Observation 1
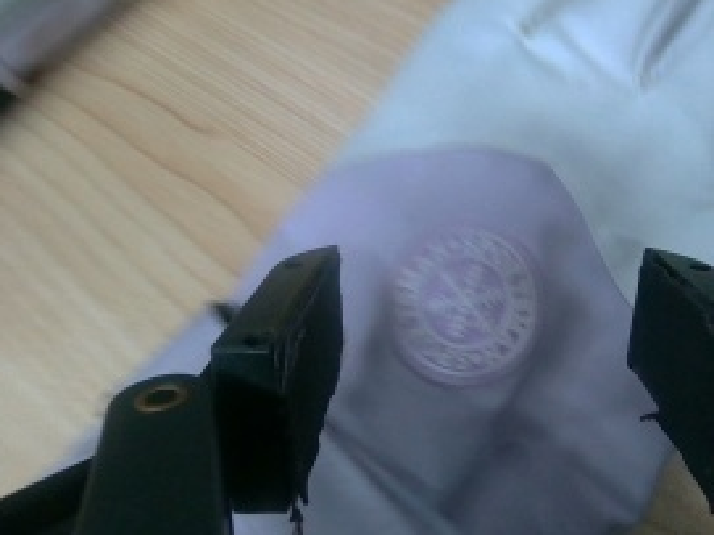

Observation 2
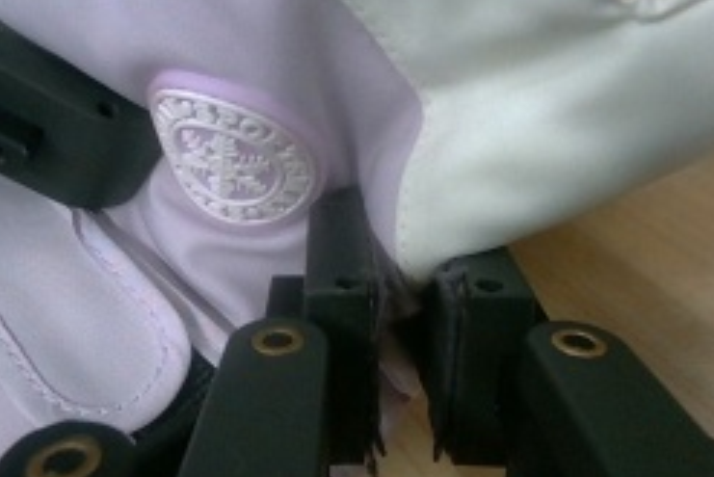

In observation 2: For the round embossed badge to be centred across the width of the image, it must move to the right.
